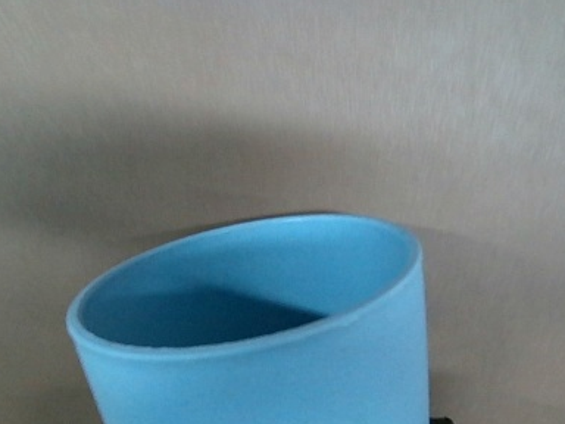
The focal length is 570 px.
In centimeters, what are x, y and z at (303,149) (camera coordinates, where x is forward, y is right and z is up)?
(16.8, 0.7, 1.8)

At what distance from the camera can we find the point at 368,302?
104mm

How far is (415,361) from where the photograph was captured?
11.9cm

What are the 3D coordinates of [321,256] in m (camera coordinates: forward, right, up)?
(0.163, 0.011, -0.013)

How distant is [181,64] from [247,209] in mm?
46

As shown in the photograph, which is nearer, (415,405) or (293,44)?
(415,405)

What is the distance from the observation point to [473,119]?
6.41 inches

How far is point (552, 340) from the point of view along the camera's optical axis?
17.0cm

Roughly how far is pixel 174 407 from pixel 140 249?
0.264 feet

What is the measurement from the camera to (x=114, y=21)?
167 millimetres

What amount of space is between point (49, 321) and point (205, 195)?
0.210ft

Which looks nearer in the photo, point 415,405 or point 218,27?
point 415,405

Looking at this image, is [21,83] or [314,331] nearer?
[314,331]

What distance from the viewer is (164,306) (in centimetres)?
15.7

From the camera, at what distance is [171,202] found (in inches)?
6.80

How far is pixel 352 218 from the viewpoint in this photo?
15.9 centimetres

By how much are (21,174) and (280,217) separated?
0.255 ft

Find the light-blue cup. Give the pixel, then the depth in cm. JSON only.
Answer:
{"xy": [271, 404], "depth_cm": 10.1}
